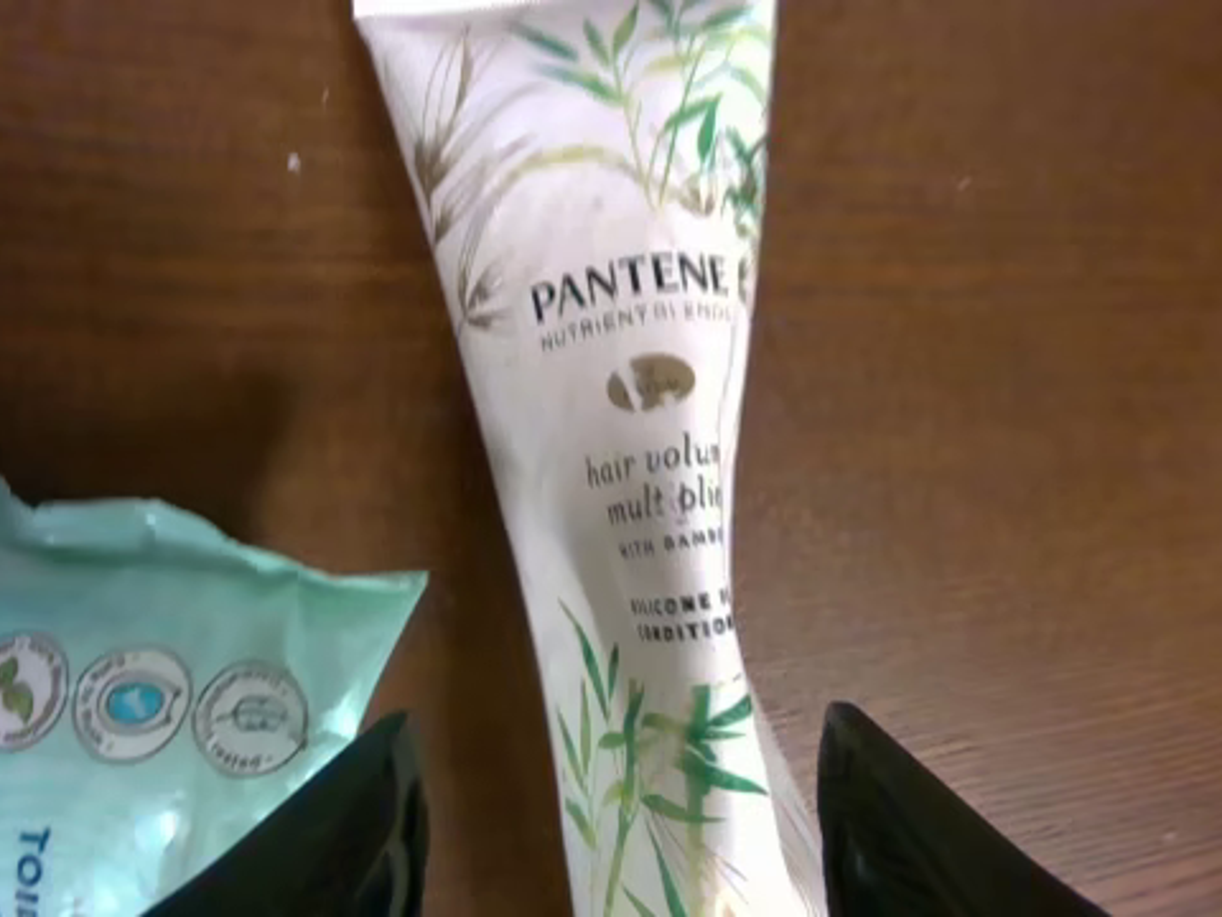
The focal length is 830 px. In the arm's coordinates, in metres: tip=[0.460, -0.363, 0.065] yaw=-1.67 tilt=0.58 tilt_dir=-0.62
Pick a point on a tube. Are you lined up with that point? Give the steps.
Tube: pixel (581, 105)
Going straight down, the gripper lands at: (536, 673)
Error right in the image ≈ 0.004 m
Error up in the image ≈ 0.094 m
Image right, in the arm's axes = (cos(yaw), sin(yaw)) = (cos(-1.67), sin(-1.67)) = (-0.099, -0.995)
Image up, in the arm's axes = (-sin(yaw), cos(yaw)) = (0.995, -0.099)
Move = error right * image right + error up * image up = 0.004 * (-0.099, -0.995) + 0.094 * (0.995, -0.099) = (0.093, -0.013) m
New position = tip + move = (0.460, -0.363) + (0.093, -0.013) = (0.553, -0.376) m
Distance to move = sqrt(0.093^2 + (-0.013)^2) = 0.094 m
Lined up (within 0.02 m)? 0.094 >= 0.02, so no
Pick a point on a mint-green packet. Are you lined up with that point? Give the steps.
Mint-green packet: pixel (123, 671)
Going straight down, the gripper lands at: (536, 673)
Error right in the image ≈ -0.058 m
Error up in the image ≈ 0.006 m
Image right, in the arm's axes = (cos(yaw), sin(yaw)) = (cos(-1.67), sin(-1.67)) = (-0.099, -0.995)
Image up, in the arm's axes = (-sin(yaw), cos(yaw)) = (0.995, -0.099)
Move = error right * image right + error up * image up = -0.058 * (-0.099, -0.995) + 0.006 * (0.995, -0.099) = (0.012, 0.057) m
New position = tip + move = (0.460, -0.363) + (0.012, 0.057) = (0.472, -0.306) m
Distance to move = sqrt(0.012^2 + 0.057^2) = 0.058 m
Lined up (within 0.02 m)? 0.058 >= 0.02, so no
